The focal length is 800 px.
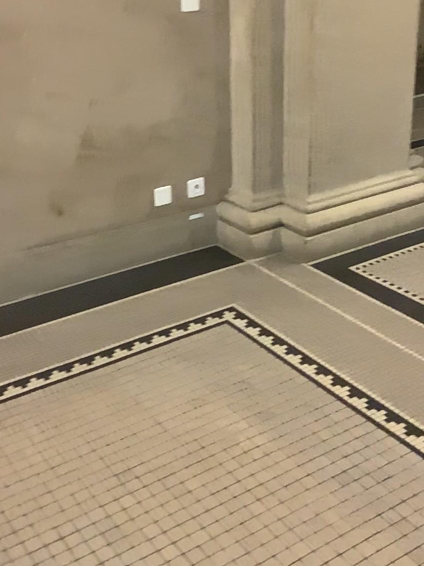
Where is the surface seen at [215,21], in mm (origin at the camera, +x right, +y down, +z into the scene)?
(14, -1137, 3401)

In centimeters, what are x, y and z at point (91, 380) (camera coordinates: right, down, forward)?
(-41, 32, 274)

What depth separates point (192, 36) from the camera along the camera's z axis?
11.0 ft

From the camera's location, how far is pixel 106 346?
294cm

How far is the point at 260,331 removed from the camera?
3.02m

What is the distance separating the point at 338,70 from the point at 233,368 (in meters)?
1.46

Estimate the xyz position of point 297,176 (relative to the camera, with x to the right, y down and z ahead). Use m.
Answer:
(0.38, -0.47, 3.52)

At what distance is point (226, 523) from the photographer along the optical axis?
2.12 m

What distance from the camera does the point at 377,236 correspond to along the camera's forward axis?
3.76 m

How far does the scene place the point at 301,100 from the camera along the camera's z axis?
3.37 meters

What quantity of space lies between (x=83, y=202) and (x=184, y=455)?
54.1 inches

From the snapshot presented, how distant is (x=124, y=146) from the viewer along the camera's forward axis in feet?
11.0

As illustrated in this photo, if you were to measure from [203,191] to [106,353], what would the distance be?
109cm

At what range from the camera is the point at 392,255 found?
3593mm

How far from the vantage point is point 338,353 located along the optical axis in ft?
9.39

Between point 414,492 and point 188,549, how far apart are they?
0.62 meters
